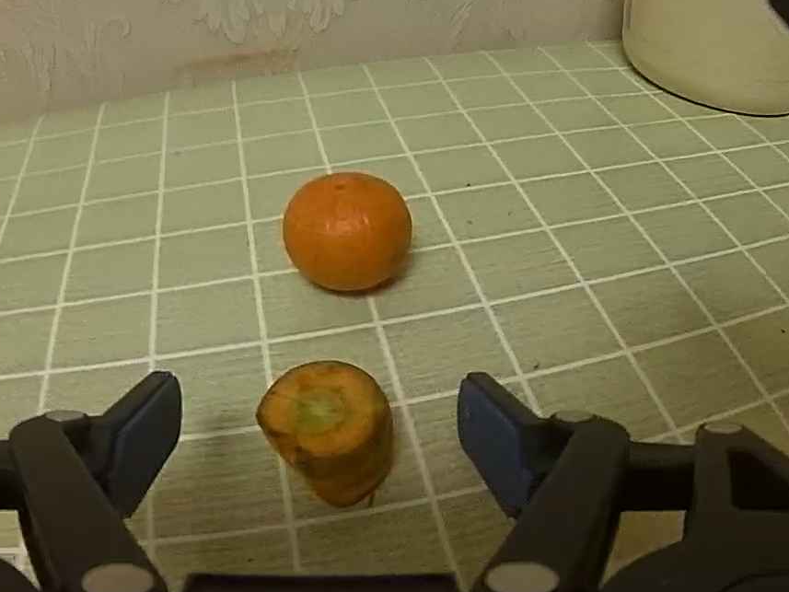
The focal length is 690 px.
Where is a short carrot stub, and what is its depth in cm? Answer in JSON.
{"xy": [329, 445], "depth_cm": 16.0}
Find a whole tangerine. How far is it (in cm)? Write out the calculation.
Location: (346, 230)
Edges: (282, 232), (411, 232)
Apparent size = 411 - 282 = 129 px
True size: about 4.3 cm
Depth = focal length * true size / apparent size = 690 * 4.3 / 129 = 23.0 cm
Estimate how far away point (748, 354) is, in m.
0.20
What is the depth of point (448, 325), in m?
0.22
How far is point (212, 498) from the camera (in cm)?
17.5
